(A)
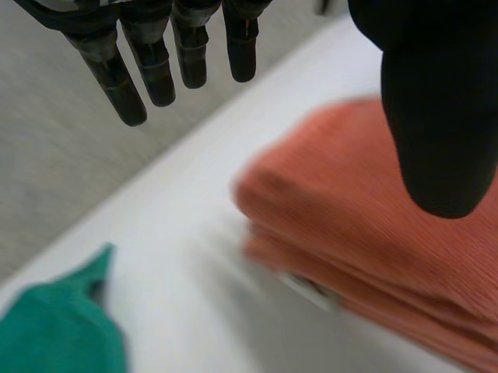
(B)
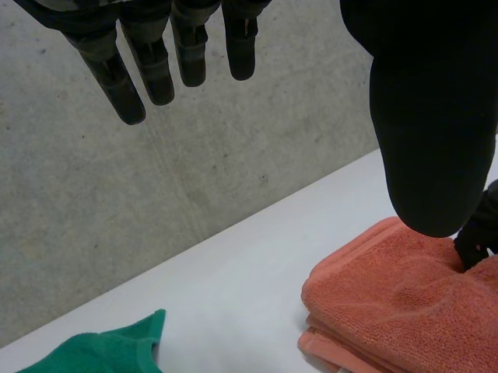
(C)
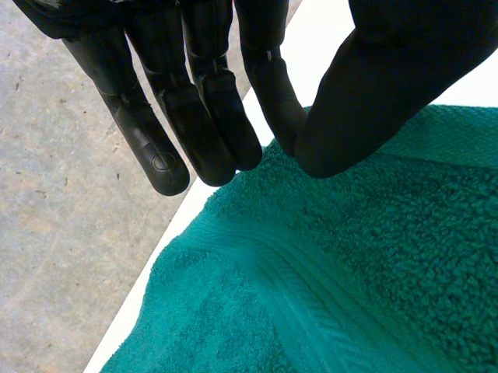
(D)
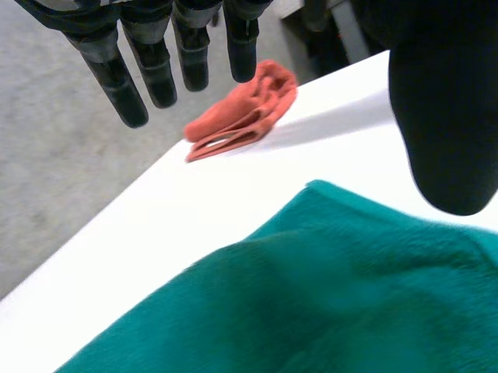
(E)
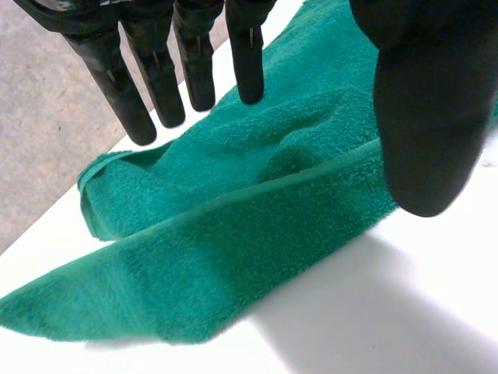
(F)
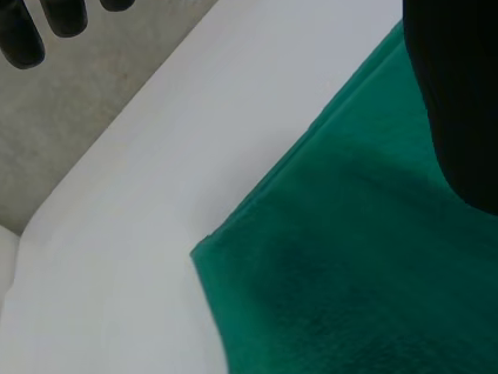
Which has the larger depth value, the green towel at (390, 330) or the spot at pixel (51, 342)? The spot at pixel (51, 342)
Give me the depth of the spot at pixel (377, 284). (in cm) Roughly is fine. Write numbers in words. Seventeen centimetres
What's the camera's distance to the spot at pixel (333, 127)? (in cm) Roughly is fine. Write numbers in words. Twenty-six centimetres
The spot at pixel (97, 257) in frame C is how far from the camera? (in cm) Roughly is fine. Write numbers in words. Forty-three centimetres
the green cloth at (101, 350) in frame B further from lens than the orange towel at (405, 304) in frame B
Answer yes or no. Yes
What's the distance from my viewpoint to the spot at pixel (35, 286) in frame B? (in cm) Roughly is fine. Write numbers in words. Sixty centimetres
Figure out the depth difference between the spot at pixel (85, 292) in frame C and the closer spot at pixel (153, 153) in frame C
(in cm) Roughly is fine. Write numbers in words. Thirty centimetres
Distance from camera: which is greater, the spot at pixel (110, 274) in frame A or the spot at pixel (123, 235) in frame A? The spot at pixel (123, 235) in frame A
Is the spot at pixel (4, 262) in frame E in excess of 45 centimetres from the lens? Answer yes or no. Yes
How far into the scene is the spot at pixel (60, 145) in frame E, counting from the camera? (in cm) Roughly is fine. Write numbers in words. Sixty-four centimetres
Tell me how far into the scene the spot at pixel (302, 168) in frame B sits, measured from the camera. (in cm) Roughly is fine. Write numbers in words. Eighty-five centimetres
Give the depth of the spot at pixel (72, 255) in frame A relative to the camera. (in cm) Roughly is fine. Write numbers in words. Forty-eight centimetres
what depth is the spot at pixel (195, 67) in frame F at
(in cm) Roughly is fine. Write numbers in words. Fifty-three centimetres
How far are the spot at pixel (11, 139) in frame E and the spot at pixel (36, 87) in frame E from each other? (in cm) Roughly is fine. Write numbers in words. Eleven centimetres
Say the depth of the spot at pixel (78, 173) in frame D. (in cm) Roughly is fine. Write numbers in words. Sixty-nine centimetres
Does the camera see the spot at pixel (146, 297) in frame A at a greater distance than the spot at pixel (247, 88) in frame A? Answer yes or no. No
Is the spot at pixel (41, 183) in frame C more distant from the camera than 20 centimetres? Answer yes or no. Yes
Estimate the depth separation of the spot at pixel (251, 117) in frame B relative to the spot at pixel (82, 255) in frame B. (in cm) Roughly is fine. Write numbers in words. Fifteen centimetres
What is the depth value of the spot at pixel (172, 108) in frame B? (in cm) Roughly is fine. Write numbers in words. Sixty-nine centimetres
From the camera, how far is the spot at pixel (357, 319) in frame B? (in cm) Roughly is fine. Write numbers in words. Twenty-seven centimetres
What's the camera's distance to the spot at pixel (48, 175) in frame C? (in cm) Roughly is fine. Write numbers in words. Forty centimetres
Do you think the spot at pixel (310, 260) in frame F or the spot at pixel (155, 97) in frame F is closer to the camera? The spot at pixel (310, 260) in frame F
